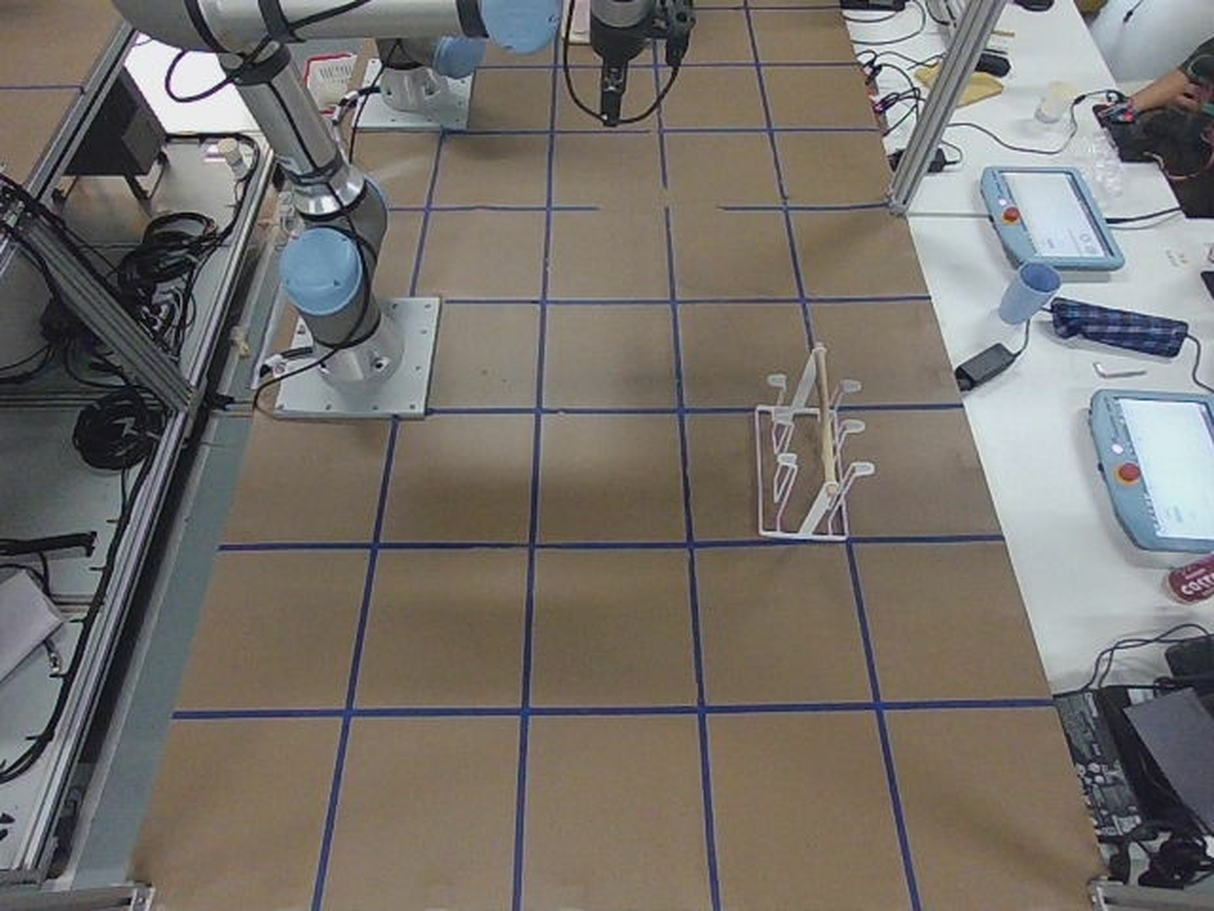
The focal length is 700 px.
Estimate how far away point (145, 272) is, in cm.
216.9
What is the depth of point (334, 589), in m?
1.030
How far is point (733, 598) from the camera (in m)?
1.018
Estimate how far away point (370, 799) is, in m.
0.892
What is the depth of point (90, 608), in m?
1.681
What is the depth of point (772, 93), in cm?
159.5
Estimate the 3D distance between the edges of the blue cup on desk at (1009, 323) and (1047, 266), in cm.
12.1
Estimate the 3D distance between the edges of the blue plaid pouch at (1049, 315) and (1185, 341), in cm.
24.1
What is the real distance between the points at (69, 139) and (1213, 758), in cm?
229.0
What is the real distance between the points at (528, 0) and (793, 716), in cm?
89.0
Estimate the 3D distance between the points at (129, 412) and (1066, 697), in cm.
222.6
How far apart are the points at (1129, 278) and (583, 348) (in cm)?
112.6
